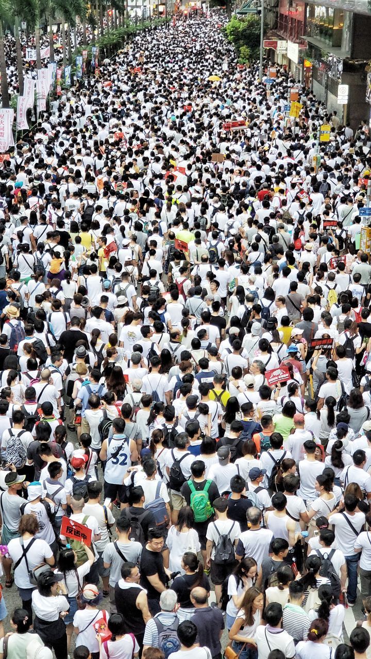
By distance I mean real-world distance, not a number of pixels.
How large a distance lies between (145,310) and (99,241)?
263cm

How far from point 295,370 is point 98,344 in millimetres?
2228

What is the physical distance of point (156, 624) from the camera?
5.05 metres

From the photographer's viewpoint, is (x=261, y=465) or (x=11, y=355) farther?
(x=11, y=355)

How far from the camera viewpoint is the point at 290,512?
250 inches

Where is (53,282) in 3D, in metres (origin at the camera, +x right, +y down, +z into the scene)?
(-1.65, -0.58, 10.53)

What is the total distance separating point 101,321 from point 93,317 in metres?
0.11

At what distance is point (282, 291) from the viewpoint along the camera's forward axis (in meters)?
10.6

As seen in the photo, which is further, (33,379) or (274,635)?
(33,379)

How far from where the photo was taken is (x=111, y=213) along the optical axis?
13.2 metres

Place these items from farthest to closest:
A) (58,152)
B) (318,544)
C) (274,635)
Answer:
(58,152) → (318,544) → (274,635)

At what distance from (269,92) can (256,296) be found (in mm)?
21747

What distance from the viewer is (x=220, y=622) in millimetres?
5145

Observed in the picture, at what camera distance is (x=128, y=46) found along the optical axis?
201 feet

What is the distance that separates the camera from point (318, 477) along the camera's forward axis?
6.33m

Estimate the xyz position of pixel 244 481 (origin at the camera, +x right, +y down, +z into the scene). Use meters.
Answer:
(0.43, 1.12, 6.21)

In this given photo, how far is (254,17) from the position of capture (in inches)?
1737

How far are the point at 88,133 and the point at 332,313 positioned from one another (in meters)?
14.3

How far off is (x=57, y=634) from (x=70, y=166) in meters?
13.4

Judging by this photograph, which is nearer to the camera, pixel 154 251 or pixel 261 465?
pixel 261 465

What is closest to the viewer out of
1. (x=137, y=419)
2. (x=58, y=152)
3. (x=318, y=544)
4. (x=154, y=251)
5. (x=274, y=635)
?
(x=274, y=635)

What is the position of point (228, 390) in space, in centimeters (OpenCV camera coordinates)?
(45, 65, 893)

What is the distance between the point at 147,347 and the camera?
8.99 meters
